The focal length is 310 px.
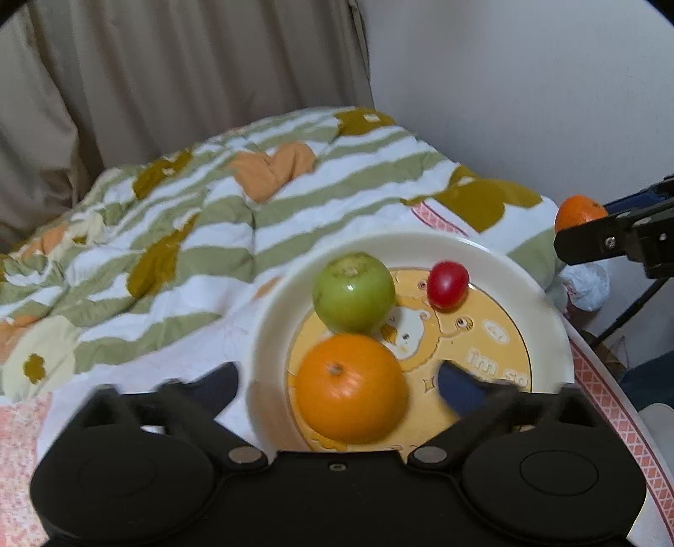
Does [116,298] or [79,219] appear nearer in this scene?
[116,298]

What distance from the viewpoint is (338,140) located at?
0.785 metres

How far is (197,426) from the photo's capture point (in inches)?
2.81

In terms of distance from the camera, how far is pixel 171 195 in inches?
28.74

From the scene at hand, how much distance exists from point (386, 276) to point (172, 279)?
0.451 meters

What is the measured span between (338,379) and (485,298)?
134mm

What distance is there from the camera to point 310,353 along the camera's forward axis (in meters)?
0.162

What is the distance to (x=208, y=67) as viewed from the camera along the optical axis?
849 millimetres

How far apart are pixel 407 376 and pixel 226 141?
3.235 ft

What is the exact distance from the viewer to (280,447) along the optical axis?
149mm

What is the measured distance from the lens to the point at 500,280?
8.13 inches

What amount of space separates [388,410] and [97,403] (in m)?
0.128

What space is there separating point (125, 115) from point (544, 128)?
1.315m

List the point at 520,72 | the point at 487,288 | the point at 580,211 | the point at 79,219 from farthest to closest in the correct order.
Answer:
the point at 79,219, the point at 520,72, the point at 487,288, the point at 580,211

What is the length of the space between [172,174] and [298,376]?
3.052 feet

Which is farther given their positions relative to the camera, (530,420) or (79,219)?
(79,219)

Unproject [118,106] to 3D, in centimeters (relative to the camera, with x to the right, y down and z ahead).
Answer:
(-79.5, -67.9, 77.7)

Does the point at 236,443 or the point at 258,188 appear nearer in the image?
the point at 236,443

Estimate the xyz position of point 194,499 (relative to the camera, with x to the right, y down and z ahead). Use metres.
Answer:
(-0.026, 0.038, 0.044)

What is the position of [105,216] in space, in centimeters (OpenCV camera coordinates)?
(-67.9, -22.6, 71.7)

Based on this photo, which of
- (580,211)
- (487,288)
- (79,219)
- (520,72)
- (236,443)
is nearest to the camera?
(236,443)

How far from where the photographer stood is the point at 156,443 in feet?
0.191

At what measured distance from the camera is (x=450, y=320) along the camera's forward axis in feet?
0.691
